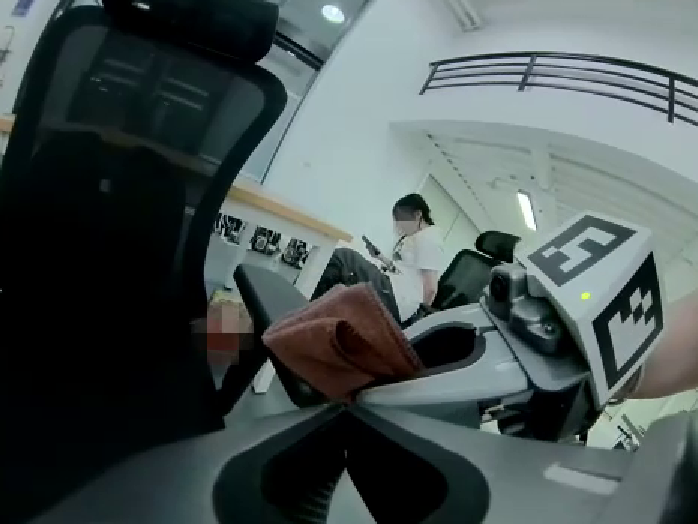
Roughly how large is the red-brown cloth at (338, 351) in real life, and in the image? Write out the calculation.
Actual size ≈ 7.2 cm
Edge pixels: (299, 375), (393, 319)
Size in the image = √((393 - 299)² + (375 - 319)²) = 109 px
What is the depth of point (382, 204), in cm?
339.9
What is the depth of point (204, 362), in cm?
39.1
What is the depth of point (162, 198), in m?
0.321
